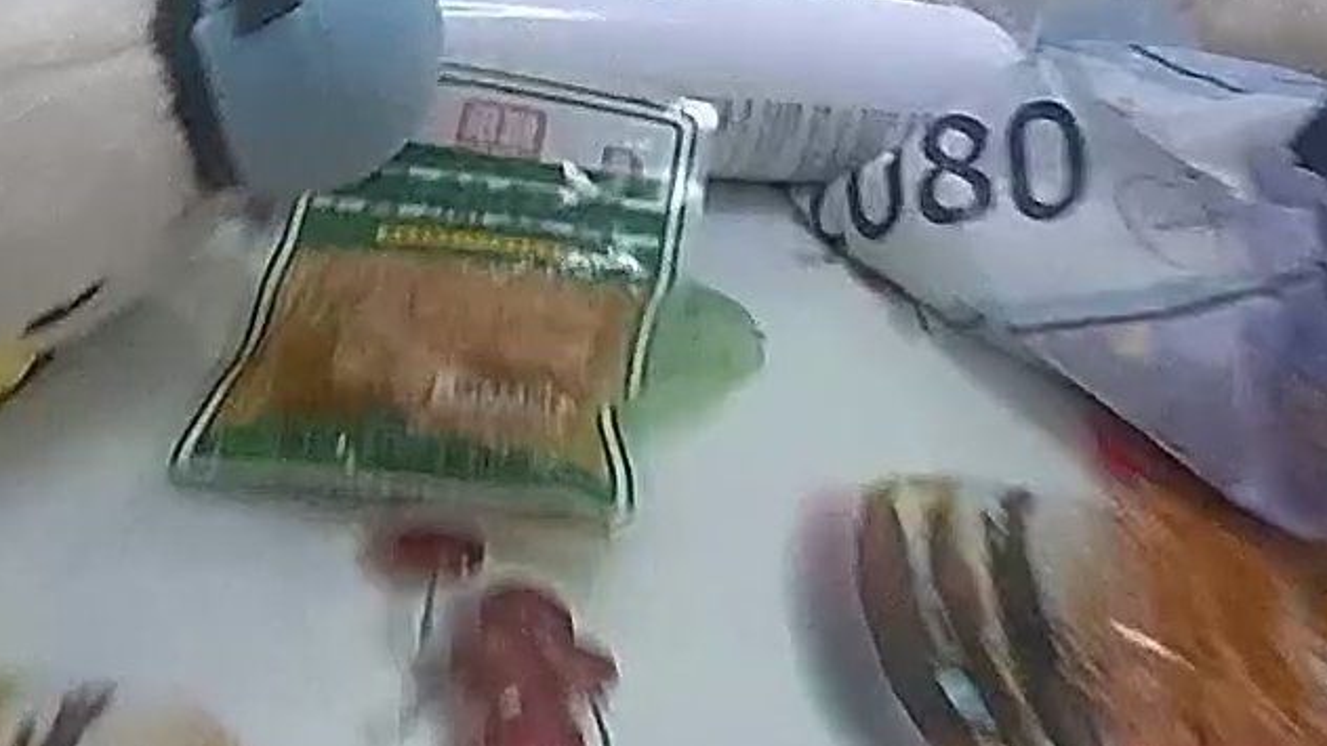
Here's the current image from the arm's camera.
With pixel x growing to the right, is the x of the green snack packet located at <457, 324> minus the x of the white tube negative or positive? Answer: negative
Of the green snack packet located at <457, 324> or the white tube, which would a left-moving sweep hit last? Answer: the green snack packet
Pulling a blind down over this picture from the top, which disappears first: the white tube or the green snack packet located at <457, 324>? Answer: the white tube
